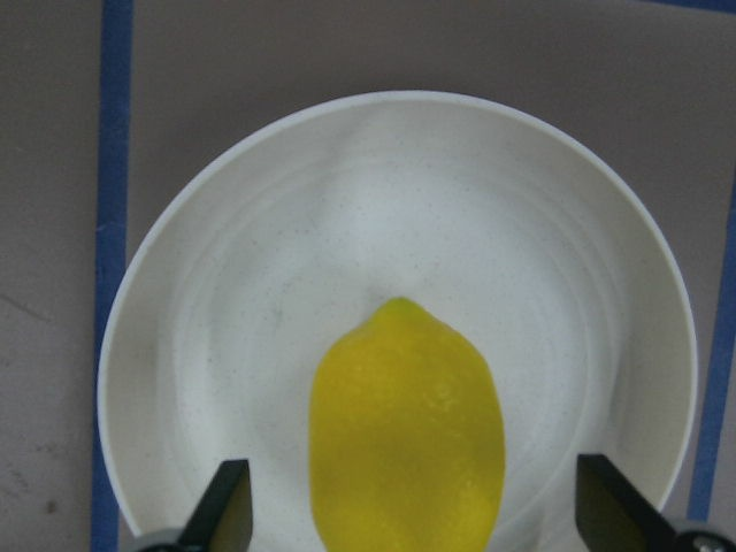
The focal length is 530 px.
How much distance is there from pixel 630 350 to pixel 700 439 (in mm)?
58

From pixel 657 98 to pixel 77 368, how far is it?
0.23m

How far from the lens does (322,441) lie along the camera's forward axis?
0.509ft

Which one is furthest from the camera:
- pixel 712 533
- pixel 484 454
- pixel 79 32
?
pixel 79 32

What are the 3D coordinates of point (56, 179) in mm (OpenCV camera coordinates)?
(-106, -33, 180)

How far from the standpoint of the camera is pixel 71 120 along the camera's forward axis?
17.8 cm

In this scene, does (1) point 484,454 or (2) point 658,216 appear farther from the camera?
(2) point 658,216

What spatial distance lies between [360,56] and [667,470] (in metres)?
0.18

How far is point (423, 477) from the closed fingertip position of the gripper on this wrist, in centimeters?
2.0

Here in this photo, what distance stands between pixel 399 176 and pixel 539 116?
0.184 ft

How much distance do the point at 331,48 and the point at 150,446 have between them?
0.15m

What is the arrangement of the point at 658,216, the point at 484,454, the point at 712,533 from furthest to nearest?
the point at 658,216 > the point at 484,454 > the point at 712,533

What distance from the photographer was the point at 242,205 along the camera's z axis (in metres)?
0.17

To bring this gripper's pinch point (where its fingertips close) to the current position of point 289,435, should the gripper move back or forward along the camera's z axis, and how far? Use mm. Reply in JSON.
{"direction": "forward", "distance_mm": 35}

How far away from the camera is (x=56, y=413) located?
19.1 cm

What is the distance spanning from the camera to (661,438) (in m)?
0.19

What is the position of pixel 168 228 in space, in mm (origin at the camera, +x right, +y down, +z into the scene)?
(-61, -14, 161)

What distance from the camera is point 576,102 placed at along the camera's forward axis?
19.3 centimetres

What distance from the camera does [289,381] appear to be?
19.3 centimetres

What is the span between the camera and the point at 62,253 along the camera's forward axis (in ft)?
0.60

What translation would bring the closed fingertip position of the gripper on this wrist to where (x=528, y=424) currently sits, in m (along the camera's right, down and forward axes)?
(0.049, -0.001, 0.044)

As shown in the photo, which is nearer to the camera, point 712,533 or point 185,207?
point 712,533

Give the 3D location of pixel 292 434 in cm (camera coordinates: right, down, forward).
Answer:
(-2.8, 5.8, 19.5)

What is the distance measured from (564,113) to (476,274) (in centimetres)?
6.6

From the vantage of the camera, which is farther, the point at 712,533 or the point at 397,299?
the point at 397,299

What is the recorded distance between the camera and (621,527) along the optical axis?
0.388ft

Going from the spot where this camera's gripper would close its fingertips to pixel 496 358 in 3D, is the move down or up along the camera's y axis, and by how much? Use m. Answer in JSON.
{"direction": "up", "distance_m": 0.027}
